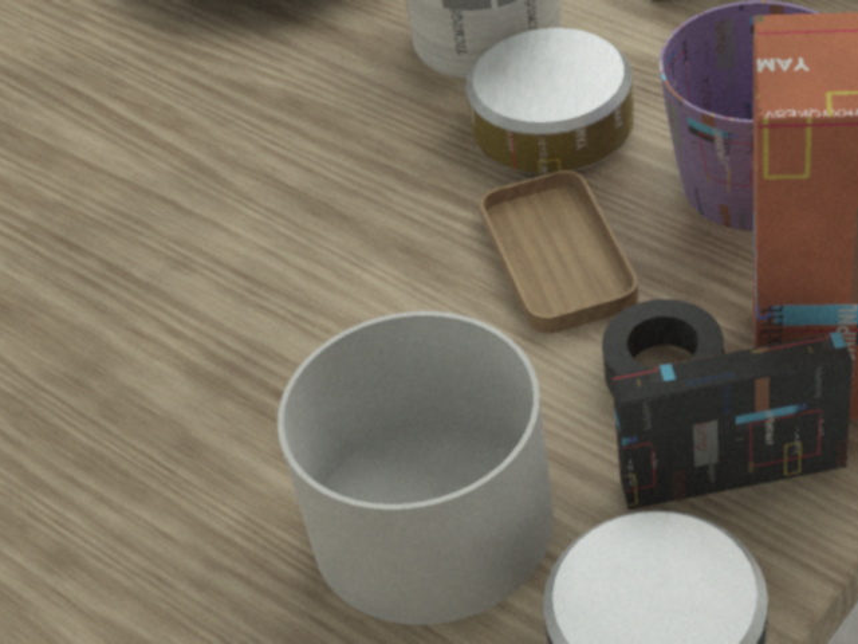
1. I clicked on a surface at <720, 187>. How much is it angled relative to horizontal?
82°.
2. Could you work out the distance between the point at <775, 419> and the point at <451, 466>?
5.5 in.
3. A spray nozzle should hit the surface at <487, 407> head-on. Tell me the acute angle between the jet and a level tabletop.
0°.
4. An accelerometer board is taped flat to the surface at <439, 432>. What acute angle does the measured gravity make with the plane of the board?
90°.
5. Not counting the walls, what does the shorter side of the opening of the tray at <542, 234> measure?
2.0 in.
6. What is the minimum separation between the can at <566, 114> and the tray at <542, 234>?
0.2 in.
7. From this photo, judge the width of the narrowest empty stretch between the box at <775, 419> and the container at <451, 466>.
1.2 in.
